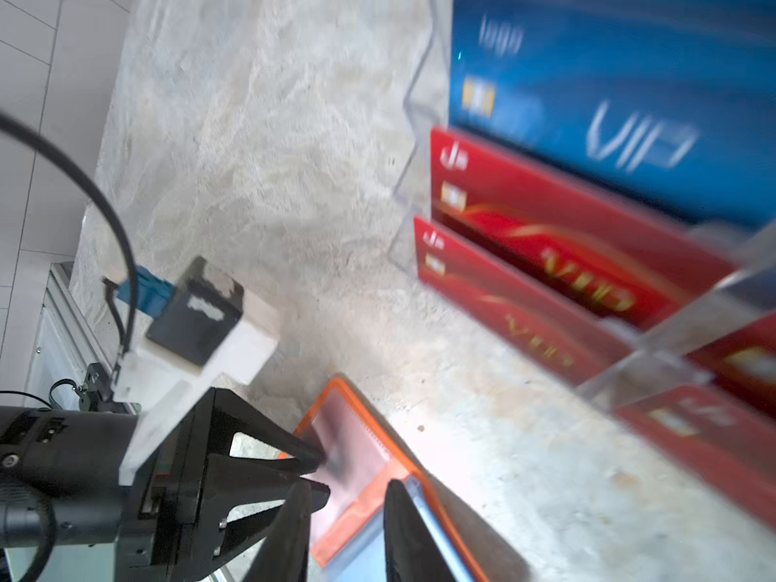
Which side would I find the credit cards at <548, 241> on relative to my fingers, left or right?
right
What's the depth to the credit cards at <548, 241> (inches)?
4.2
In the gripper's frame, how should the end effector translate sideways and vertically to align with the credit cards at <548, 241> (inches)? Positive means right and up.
2.8, 2.3
